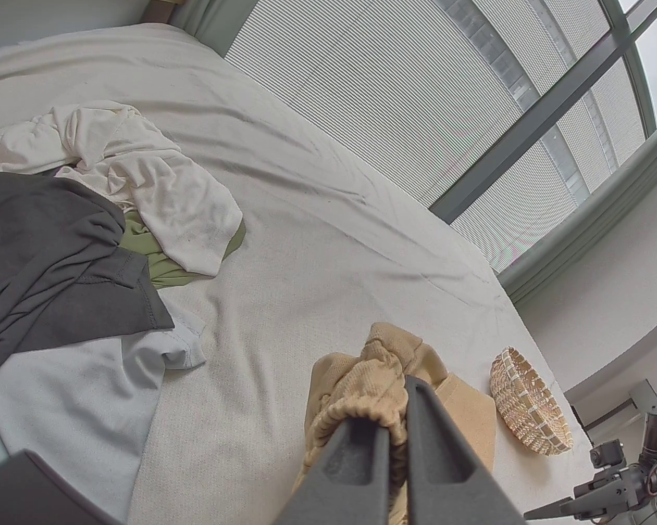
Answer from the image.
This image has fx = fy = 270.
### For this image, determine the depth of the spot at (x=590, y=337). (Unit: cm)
The camera is 119.8 cm from the spot at (x=590, y=337).

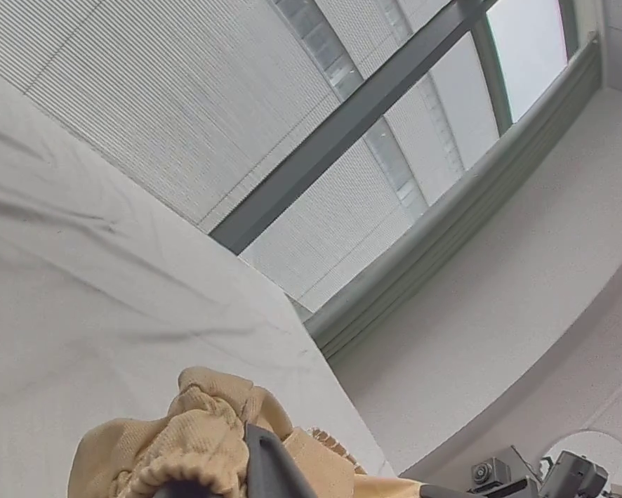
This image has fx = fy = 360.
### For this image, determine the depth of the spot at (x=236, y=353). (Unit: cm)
The camera is 77.1 cm from the spot at (x=236, y=353).

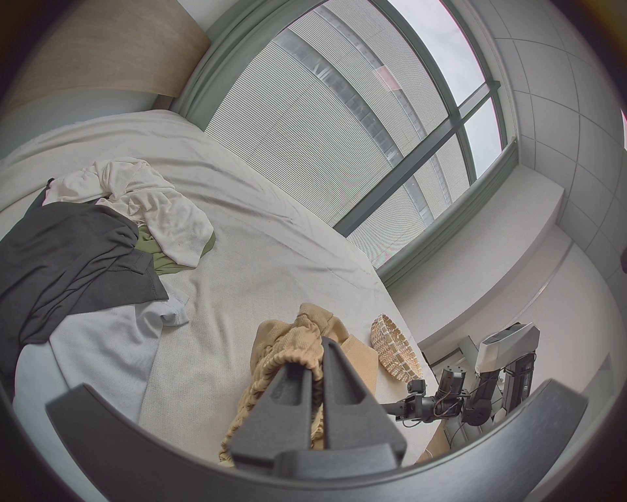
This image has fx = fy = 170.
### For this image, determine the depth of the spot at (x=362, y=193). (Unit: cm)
The camera is 139.4 cm from the spot at (x=362, y=193).

